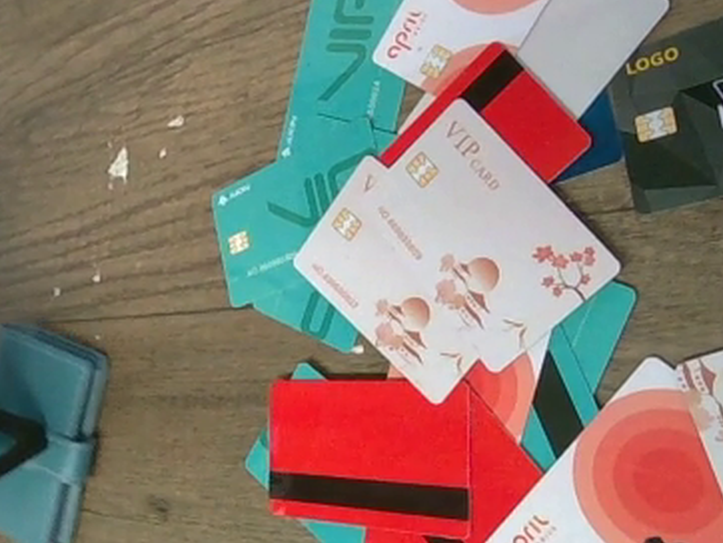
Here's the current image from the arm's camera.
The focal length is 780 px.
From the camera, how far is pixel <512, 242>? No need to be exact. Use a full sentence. Measured from the camera, pixel <512, 242> is 11 in away.
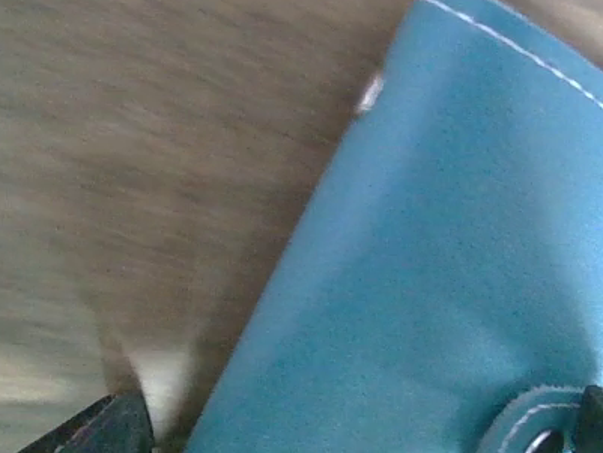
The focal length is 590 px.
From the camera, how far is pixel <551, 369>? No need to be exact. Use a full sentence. Measured from the camera, pixel <551, 369> is 4 in away.
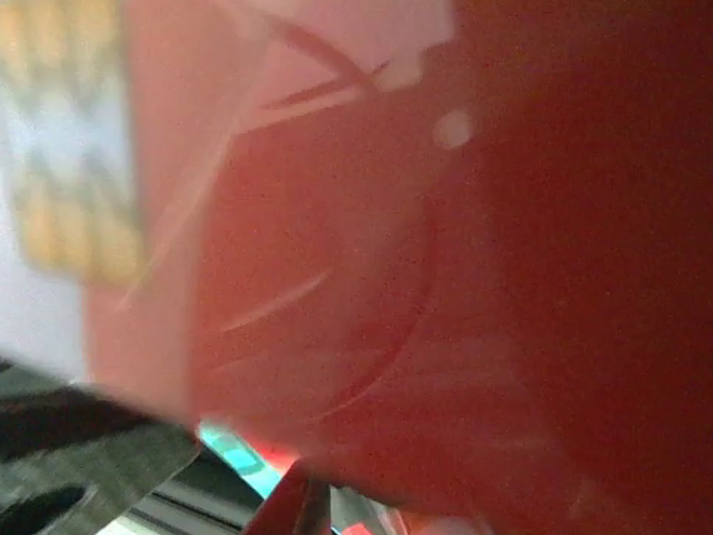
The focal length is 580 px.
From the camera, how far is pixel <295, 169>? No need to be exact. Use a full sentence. Measured from the camera, pixel <295, 169> is 3 in away.
